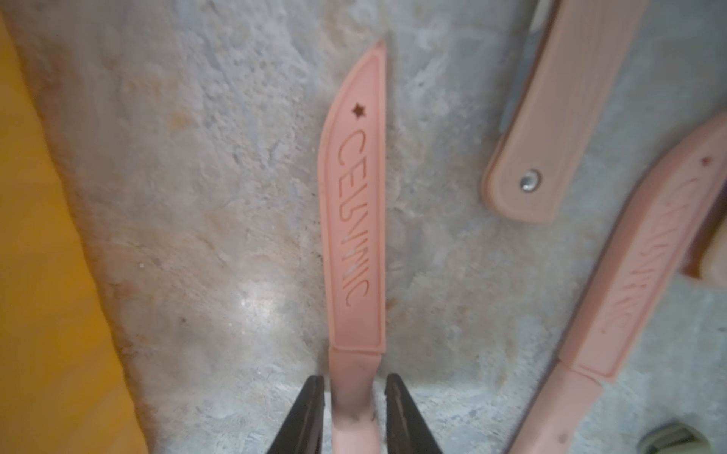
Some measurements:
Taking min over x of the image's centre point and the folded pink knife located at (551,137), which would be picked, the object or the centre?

The centre

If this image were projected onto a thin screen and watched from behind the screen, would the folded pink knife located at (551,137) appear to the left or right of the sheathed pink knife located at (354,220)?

Left

